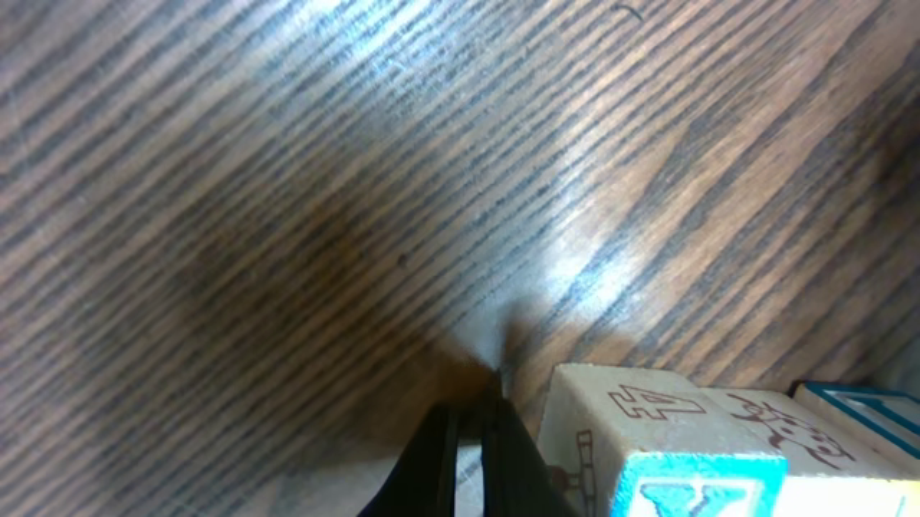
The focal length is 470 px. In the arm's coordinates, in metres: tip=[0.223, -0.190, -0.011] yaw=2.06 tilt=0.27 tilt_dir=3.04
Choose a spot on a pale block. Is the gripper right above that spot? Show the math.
Pale block: at (633, 424)
Spot straight below the gripper: (456, 419)
Offset right in the image ≈ 0.026 m
Offset up in the image ≈ 0.010 m
Image right, in the arm's axes = (cos(yaw), sin(yaw)) = (cos(2.06), sin(2.06)) = (-0.470, 0.883)
Image up, in the arm's axes = (-sin(yaw), cos(yaw)) = (-0.883, -0.470)
Move = offset right × image right + offset up × image up = 0.026 × (-0.470, 0.883) + 0.010 × (-0.883, -0.470) = (-0.021, 0.018) m
Target = tip + move = (0.223, -0.190) + (-0.021, 0.018) = (0.202, -0.172) m
Length of the move = √((-0.021)² + 0.018²) = 0.028 m
Lined up (within 0.02 m)? 0.028 ≥ 0.02, so no
